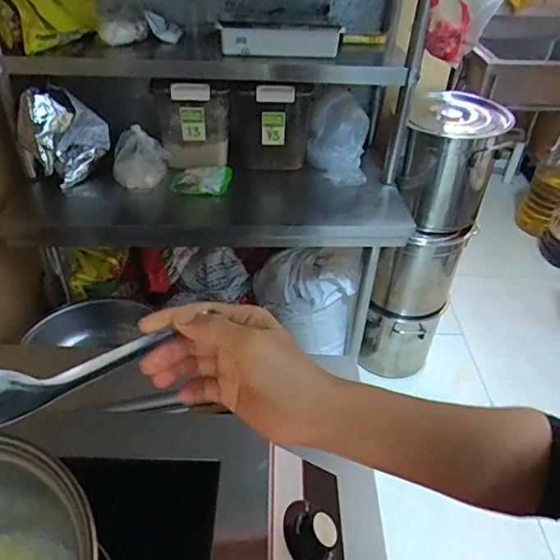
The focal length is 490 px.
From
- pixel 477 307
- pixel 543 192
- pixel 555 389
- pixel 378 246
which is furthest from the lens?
pixel 543 192

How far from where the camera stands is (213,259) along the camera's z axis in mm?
1537

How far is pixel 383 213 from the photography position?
1.203m

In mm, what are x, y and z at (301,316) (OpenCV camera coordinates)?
(63, 106, 1406)

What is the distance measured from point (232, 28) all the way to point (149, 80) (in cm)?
24.3

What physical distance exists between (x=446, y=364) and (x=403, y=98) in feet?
3.433

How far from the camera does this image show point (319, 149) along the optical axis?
131.5 cm

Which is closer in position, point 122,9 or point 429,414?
point 429,414

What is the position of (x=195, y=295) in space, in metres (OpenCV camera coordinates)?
(-0.257, 0.046, 1.485)

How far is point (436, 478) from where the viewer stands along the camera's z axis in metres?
0.352

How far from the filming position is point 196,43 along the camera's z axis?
1246 millimetres

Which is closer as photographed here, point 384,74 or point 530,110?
point 384,74

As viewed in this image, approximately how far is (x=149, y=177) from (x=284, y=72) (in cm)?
41.9

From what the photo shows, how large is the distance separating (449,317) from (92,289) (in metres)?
1.324

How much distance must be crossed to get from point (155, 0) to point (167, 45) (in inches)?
4.71

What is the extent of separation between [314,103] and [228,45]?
25.1 centimetres

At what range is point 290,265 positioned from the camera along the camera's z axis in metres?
1.408

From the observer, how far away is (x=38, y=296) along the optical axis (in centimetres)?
126.5

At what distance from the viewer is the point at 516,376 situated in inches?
64.83

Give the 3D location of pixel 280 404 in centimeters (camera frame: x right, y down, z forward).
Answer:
(0.0, 7.8, 30.4)

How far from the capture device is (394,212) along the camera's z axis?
1.198 m

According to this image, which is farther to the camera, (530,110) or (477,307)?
(530,110)

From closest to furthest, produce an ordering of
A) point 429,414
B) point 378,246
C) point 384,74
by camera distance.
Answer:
1. point 429,414
2. point 384,74
3. point 378,246
